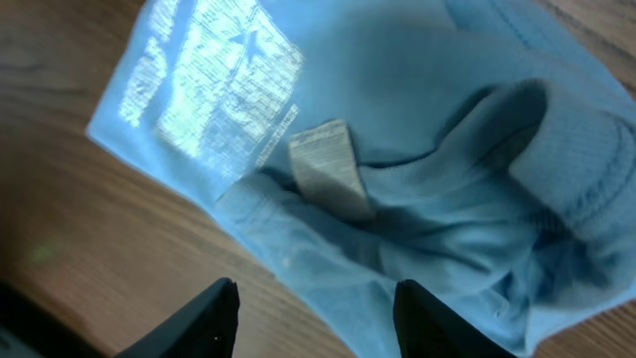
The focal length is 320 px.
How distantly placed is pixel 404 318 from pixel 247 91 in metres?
0.141

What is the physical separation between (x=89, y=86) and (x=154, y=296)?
0.157m

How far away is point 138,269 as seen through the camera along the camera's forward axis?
24.2 cm

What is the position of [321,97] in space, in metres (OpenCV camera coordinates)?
(0.003, -0.042, 0.170)

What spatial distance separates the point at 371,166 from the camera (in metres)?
0.168

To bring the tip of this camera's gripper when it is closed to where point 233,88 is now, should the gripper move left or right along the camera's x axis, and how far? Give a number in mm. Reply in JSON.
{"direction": "left", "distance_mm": 46}

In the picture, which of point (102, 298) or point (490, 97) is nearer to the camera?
point (490, 97)

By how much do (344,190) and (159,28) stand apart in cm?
14.0

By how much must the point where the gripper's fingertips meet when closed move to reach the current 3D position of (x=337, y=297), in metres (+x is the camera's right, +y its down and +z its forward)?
(0.013, 0.032, 0.085)

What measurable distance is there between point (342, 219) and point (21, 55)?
0.244 m

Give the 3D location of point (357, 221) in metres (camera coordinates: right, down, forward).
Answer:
(0.023, 0.023, 0.173)

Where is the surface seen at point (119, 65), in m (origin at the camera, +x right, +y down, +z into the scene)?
(-0.121, -0.070, 0.198)

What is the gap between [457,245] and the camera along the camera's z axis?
0.151 m

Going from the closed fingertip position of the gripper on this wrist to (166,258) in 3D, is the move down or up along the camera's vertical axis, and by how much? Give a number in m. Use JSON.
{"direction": "down", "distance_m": 0.023}

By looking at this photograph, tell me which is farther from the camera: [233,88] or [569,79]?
[233,88]

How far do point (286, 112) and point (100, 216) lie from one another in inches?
6.64

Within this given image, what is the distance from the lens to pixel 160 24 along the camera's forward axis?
0.600ft

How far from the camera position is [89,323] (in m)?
0.274

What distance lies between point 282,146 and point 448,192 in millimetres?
90

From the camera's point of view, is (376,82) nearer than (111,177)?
Yes

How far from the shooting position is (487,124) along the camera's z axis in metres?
0.140

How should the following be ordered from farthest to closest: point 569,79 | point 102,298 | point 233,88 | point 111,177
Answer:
point 102,298, point 111,177, point 233,88, point 569,79

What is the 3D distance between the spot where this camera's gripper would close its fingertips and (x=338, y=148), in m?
0.091

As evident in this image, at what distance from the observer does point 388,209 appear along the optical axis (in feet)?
0.540

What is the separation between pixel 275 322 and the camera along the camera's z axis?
0.220 m

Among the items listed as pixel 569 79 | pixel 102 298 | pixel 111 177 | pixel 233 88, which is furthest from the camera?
pixel 102 298

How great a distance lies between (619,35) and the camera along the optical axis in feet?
0.429
